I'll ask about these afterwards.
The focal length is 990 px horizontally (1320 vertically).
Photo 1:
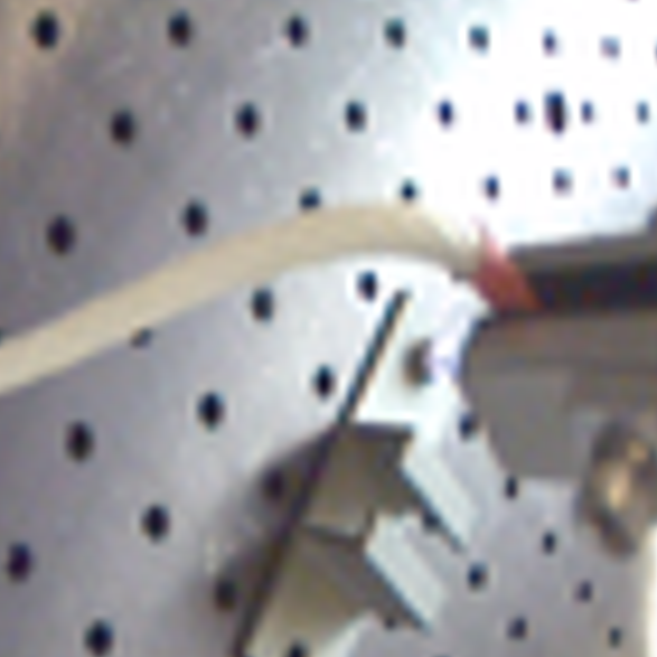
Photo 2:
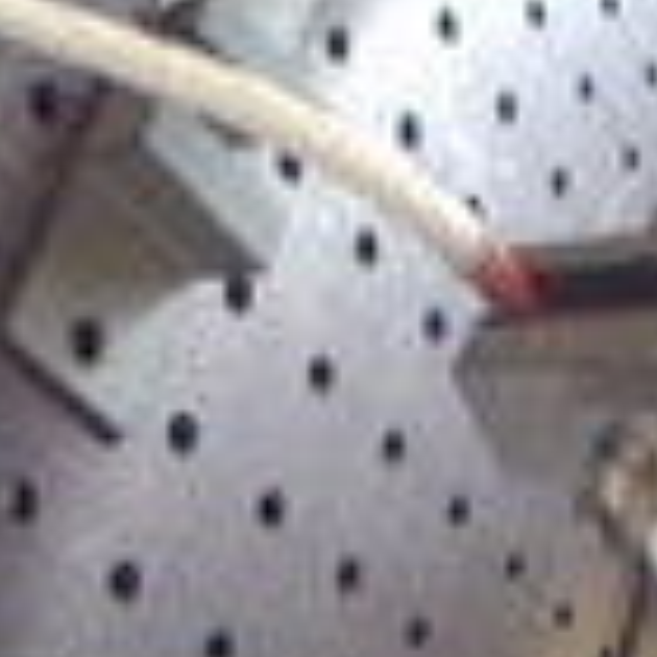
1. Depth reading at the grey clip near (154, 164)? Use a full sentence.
The grey clip near (154, 164) has a depth from the camera of 15.8 cm.
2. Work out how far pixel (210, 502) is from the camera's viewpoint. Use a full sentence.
From the look of it, pixel (210, 502) is 19.4 cm from the camera.
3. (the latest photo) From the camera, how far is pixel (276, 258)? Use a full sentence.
Pixel (276, 258) is at a depth of 20.4 cm.
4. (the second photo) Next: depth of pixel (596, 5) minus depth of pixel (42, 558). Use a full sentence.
The extra depth of pixel (596, 5) over pixel (42, 558) is 9.8 cm.
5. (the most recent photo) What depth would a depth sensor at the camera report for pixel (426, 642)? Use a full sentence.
Relative to the camera, pixel (426, 642) sits at a depth of 23.2 cm.
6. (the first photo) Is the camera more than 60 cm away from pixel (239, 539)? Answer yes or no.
no
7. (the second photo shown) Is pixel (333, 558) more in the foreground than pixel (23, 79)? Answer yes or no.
no
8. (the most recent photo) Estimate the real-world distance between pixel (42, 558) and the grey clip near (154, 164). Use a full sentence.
In the real scene, pixel (42, 558) and the grey clip near (154, 164) are separated by 5.8 cm, point to point.
